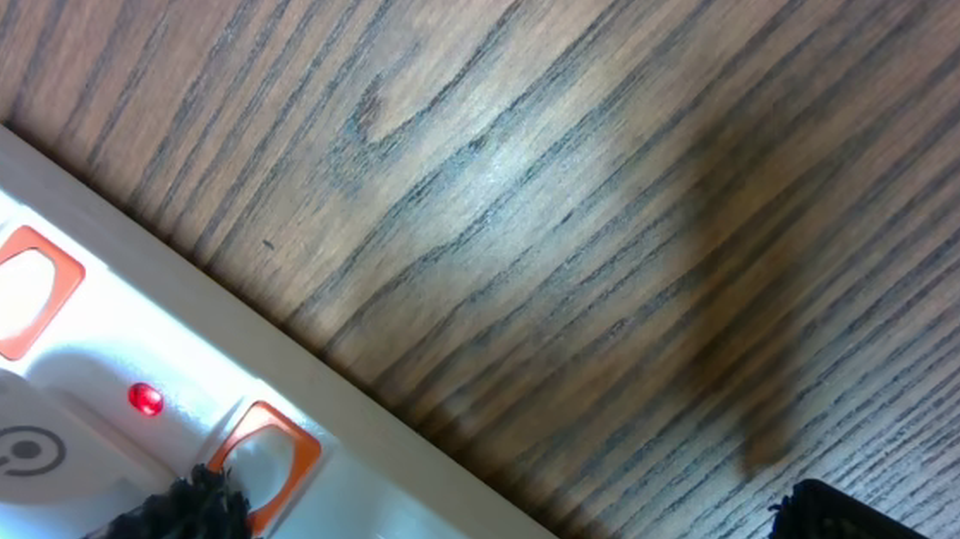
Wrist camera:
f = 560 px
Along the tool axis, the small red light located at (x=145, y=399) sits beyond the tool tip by 0.011m.
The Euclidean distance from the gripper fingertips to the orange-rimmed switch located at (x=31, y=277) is 0.097m.
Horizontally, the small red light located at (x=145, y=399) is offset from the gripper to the left.
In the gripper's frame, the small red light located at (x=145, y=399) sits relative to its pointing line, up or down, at 0.014m up.
